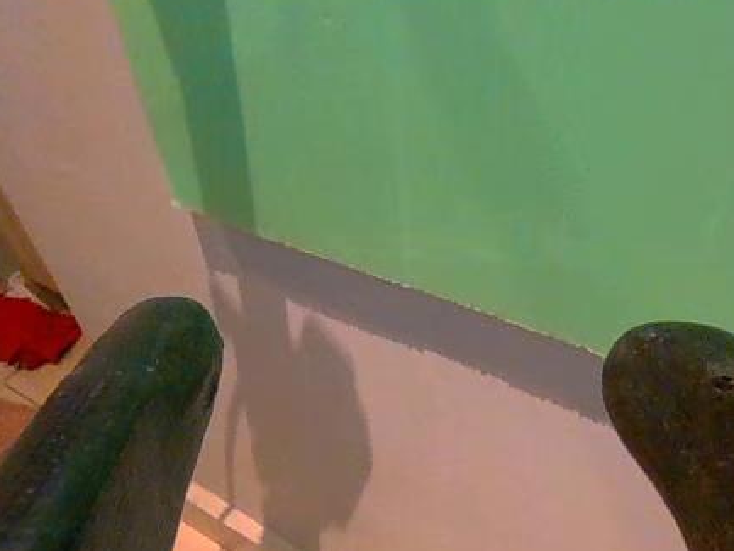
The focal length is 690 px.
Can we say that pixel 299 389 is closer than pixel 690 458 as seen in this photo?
No

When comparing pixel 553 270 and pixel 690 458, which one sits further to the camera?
pixel 553 270

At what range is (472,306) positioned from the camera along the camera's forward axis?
315 mm

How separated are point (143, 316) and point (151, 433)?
21mm

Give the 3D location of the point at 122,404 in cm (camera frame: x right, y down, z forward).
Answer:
(-2.6, 1.4, 7.1)

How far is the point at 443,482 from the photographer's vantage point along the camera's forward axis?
47.1 cm

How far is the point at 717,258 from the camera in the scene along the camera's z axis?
23.2 centimetres

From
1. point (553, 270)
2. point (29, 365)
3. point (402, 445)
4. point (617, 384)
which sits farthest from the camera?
point (29, 365)

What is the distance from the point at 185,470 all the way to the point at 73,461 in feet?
0.08

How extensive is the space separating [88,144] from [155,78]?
5.05 inches

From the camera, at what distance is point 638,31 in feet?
0.68

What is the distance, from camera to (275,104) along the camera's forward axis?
31.4cm

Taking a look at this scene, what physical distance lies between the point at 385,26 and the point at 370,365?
229 millimetres

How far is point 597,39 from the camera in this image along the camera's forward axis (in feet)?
0.70

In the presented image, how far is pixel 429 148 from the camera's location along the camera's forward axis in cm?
27.6

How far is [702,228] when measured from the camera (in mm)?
229

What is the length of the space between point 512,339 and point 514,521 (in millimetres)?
175

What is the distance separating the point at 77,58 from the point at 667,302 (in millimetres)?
346

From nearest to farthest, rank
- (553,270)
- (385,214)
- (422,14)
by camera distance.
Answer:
(422,14)
(553,270)
(385,214)

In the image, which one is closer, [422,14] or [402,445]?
[422,14]

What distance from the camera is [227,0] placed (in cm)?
29.4

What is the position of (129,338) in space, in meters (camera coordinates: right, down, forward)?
(-0.029, 0.008, 0.083)

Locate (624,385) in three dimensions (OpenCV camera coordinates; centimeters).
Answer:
(3.6, 1.6, 9.6)
